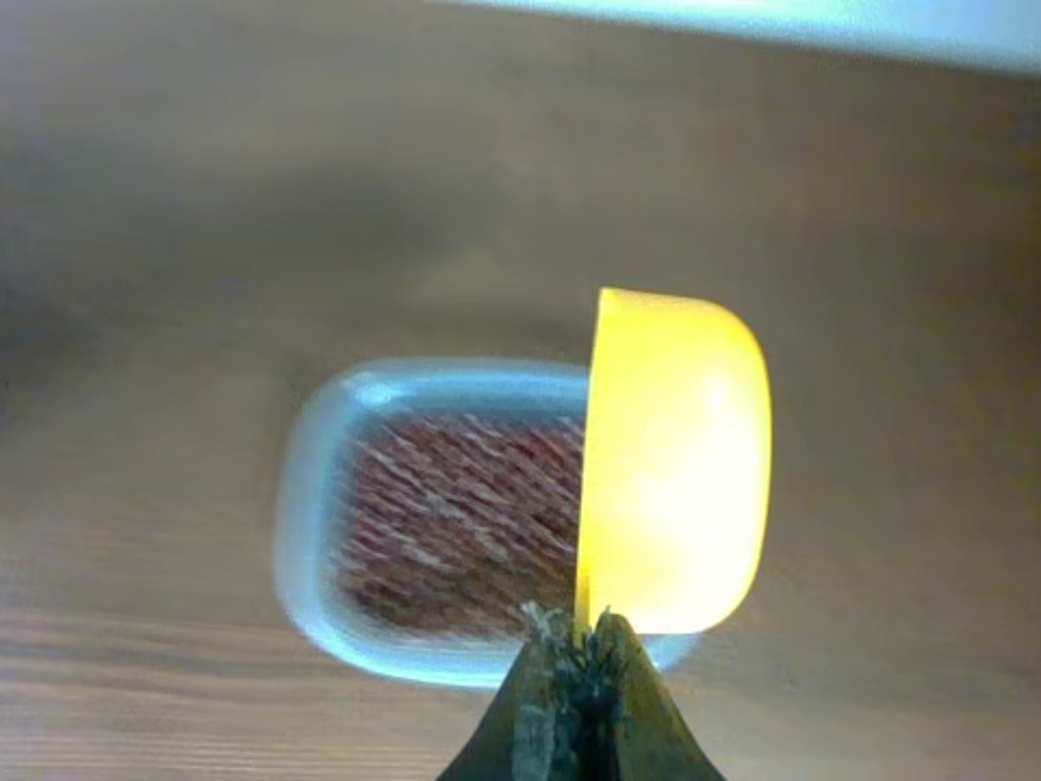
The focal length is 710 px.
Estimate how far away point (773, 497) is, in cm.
36.8
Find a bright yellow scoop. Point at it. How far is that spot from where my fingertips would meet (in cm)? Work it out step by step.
Where the fingertips would meet: at (591, 648), depth ≈ 9.5 cm
Bright yellow scoop: at (677, 430), depth ≈ 11.1 cm
Ahead = object depth - fingertip depth = 11.1 - 9.5 = 1.6 cm
Right of the fingertips ≈ 1.4 cm
Down from the fingertips ≈ -2.8 cm
Total distance = √(ahead² + right² + down²) = √(1.6² + 1.4² + (-2.8)²) = 3.5 cm
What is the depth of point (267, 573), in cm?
32.1
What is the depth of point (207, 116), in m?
0.395
